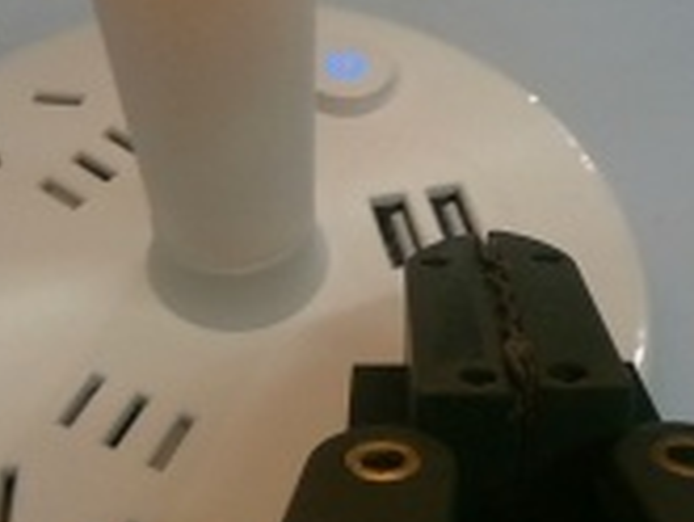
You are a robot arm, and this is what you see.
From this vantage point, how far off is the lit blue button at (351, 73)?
about 14.8 centimetres
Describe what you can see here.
A robot's black gripper is in front of a pale round base that has slots, two USB-style ports, a post and a small lit button.
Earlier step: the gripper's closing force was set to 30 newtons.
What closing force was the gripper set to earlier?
It was set to 30 newtons.
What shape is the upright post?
A cylinder
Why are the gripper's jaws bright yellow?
They aren't yellow; they're black.
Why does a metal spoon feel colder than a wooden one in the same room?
Metal conducts heat away from your hand faster than wood does.
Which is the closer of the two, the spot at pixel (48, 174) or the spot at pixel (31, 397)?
the spot at pixel (31, 397)
